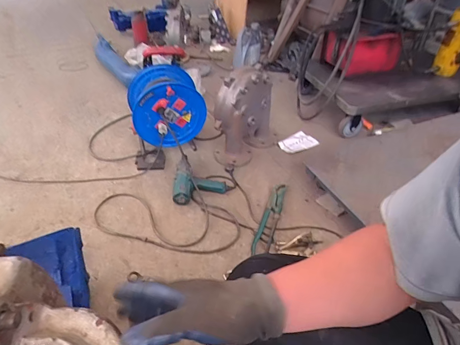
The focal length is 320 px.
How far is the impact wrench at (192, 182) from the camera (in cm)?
124.9
